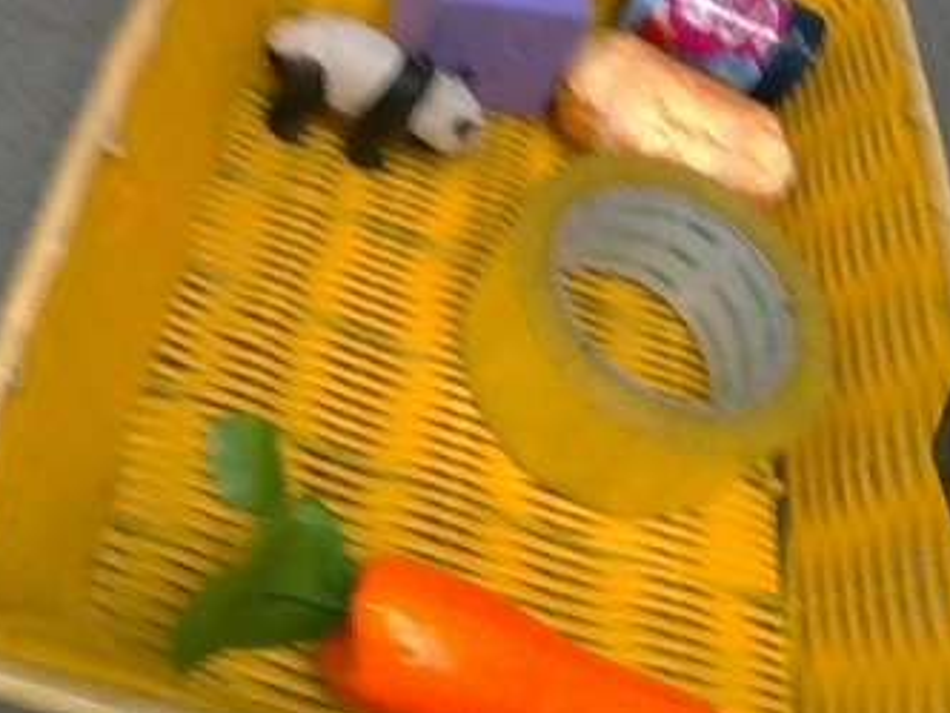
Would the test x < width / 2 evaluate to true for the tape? No
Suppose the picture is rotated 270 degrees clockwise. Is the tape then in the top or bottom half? Top
